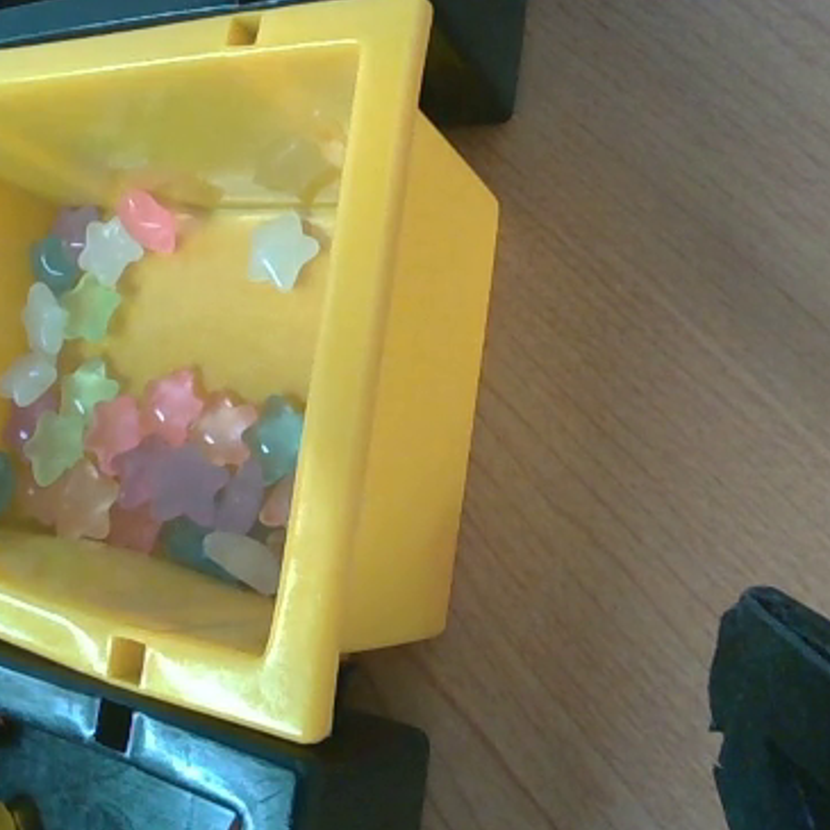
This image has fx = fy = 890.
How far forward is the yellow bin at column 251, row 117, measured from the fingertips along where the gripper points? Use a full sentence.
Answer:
The approach-axis offset between the TCP and the yellow bin at column 251, row 117 is 115 mm.
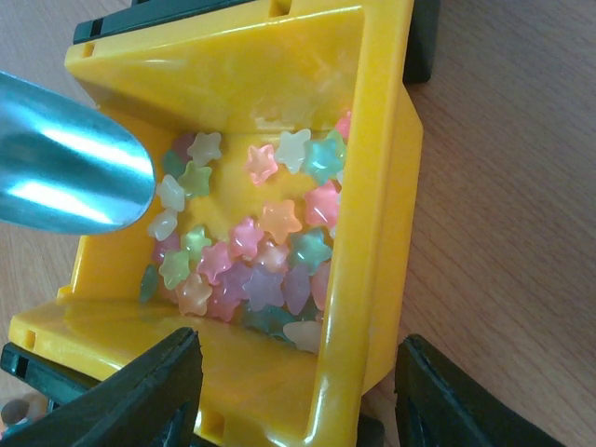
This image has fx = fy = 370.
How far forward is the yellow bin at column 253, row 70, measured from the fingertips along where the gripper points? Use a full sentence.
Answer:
The approach-axis offset between the TCP and the yellow bin at column 253, row 70 is 65 mm.
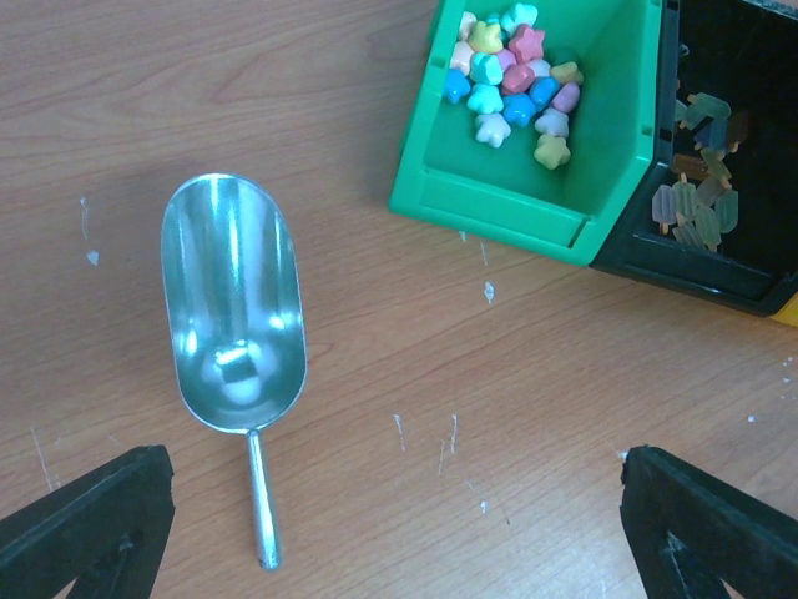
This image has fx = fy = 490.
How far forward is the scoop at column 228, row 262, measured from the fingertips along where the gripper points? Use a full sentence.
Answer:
The approach-axis offset between the TCP and the scoop at column 228, row 262 is 132 mm.
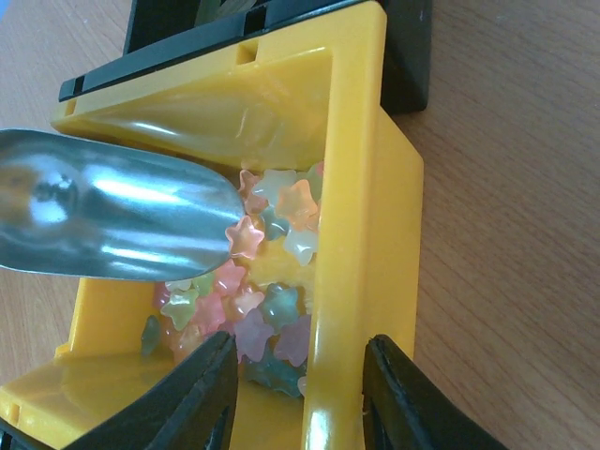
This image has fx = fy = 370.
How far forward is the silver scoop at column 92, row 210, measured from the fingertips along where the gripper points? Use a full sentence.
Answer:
The approach-axis offset between the TCP and the silver scoop at column 92, row 210 is 55 mm.
